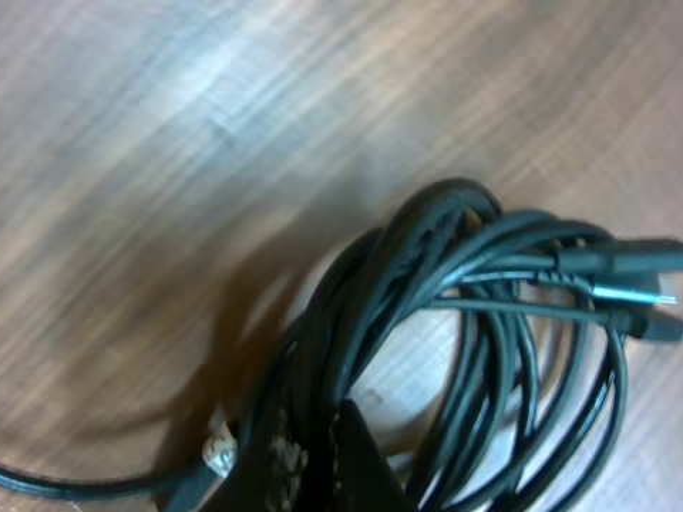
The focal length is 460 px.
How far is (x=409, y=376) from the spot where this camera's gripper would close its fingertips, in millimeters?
61

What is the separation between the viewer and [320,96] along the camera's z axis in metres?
0.13

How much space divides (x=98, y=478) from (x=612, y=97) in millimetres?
199

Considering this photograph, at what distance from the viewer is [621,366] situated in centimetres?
15.1

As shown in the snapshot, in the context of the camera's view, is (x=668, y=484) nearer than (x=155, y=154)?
No

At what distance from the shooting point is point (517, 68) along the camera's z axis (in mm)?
144

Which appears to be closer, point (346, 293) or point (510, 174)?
point (346, 293)

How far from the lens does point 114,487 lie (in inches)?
5.32

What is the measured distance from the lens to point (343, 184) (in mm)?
138

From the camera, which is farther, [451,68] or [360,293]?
[451,68]

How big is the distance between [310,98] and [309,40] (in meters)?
0.02

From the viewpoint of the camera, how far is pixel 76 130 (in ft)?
0.40

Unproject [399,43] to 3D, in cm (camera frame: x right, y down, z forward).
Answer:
(1.7, -6.2, 13.6)

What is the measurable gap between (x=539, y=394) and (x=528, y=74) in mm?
104

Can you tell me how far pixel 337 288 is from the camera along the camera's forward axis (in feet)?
0.37

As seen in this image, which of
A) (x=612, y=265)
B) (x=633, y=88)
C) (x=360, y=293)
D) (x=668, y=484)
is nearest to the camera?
(x=360, y=293)

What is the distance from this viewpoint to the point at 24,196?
122mm

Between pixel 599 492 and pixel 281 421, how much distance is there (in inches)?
5.91

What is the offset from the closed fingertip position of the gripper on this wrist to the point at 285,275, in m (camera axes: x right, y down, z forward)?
(-0.012, -0.028, 0.043)

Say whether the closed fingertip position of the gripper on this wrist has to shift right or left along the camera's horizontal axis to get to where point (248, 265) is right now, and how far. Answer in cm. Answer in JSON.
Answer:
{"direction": "left", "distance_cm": 2.3}

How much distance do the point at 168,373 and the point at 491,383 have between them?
98 millimetres

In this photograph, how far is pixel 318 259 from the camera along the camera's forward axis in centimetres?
13.9

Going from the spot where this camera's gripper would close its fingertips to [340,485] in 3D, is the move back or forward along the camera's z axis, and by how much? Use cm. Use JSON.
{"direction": "back", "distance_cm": 3.2}

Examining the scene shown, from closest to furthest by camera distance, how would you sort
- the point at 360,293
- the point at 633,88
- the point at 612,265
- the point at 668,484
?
the point at 360,293 < the point at 612,265 < the point at 633,88 < the point at 668,484

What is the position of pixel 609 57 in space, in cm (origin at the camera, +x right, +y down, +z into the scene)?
(8.5, -6.3, 14.9)

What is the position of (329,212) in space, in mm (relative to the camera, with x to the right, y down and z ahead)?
(-4, -13, 138)

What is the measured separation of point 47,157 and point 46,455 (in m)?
0.09
